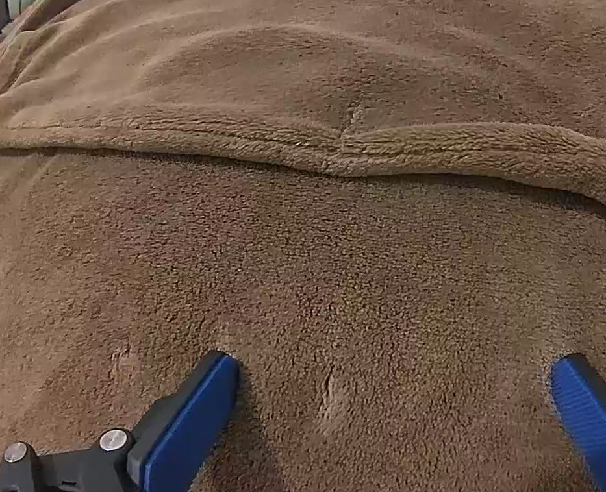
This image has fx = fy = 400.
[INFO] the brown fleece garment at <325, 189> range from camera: 13.9 cm
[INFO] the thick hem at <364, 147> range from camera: 13.4 cm
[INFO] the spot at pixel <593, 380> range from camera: 7.8 cm
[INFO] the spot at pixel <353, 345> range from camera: 11.6 cm
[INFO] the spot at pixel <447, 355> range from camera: 10.9 cm
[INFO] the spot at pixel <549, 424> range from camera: 9.3 cm
